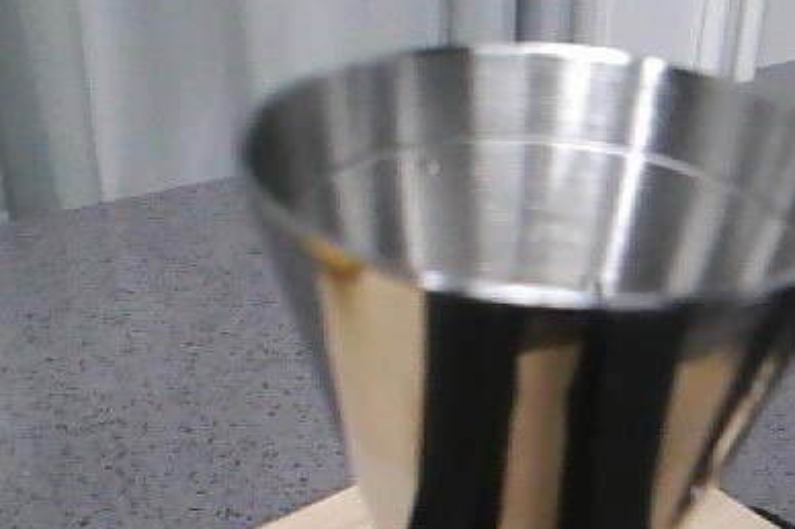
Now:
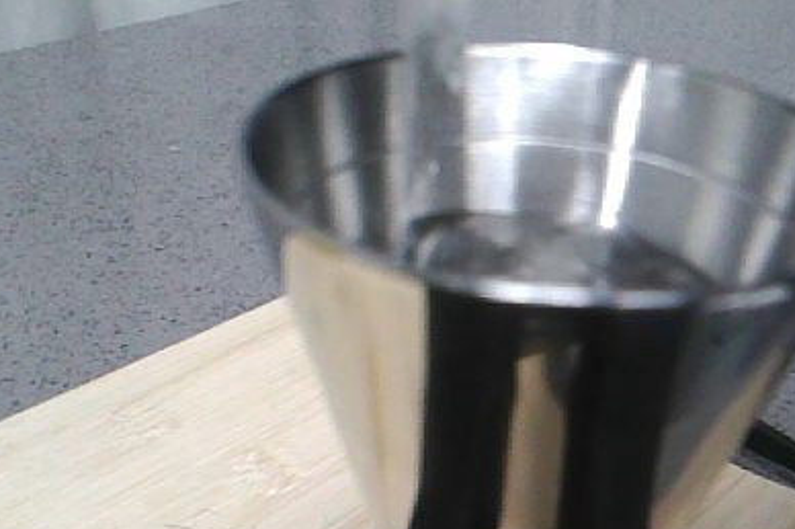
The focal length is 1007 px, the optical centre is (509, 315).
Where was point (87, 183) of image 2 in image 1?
[260, 315]
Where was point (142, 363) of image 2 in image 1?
[329, 501]
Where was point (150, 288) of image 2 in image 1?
[324, 422]
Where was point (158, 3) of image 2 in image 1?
hidden
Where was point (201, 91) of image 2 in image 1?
hidden
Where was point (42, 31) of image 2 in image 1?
[213, 169]
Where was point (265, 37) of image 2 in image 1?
hidden
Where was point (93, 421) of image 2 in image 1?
out of view
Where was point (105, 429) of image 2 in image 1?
out of view
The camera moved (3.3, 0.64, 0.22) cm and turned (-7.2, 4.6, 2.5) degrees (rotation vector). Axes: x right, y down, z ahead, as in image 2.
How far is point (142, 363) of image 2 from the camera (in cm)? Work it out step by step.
Match in image 1: (329, 501)
Lens distortion: small
Corrected for the turn = (329, 501) rotated by (7.2, -4.6, -2.5) degrees = (253, 384)
Parallax in x = 253 − 142 = 111 px
Pixels from centre = 253 − 509 = -256 px
Depth = (focal length × move right − pixels from centre × move ahead) ÷ parallax = (1007 × 3.3 − (-256) × 0.22) ÷ 111 = (3323.1 − (-56.32)) ÷ 111 = 3379.42 ÷ 111 = 30.4 cm
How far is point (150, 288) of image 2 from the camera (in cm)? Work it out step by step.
Match in image 1: (324, 422)
Lens distortion: small
Corrected for the turn = (324, 422) rotated by (7.2, -4.6, -2.5) degrees = (242, 306)
Parallax in x = 242 − 150 = 92 px
Pixels from centre = 242 − 509 = -267 px
Depth = (focal length × move right − pixels from centre × move ahead) ÷ parallax = (1007 × 3.3 − (-267) × 0.22) ÷ 92 = (3323.1 − (-58.74)) ÷ 92 = 3381.84 ÷ 92 = 36.8 cm
